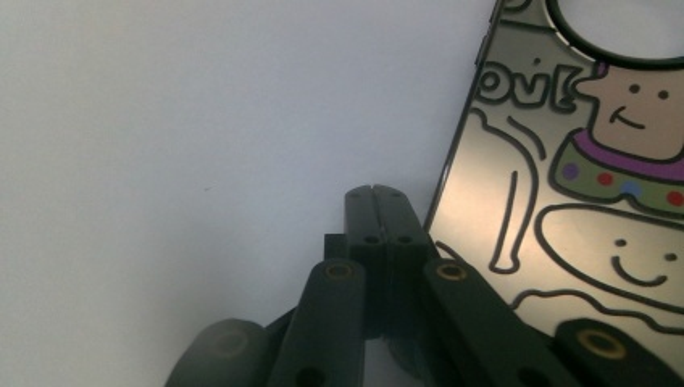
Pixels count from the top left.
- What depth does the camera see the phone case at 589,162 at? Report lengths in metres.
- 0.098 metres.
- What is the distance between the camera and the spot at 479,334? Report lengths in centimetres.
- 5.2 centimetres.
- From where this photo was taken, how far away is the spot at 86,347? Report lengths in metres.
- 0.120 metres.
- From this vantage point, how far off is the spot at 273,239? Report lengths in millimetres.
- 118 millimetres.
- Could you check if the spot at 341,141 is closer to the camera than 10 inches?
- Yes.
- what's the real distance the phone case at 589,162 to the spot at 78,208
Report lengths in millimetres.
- 177 millimetres.
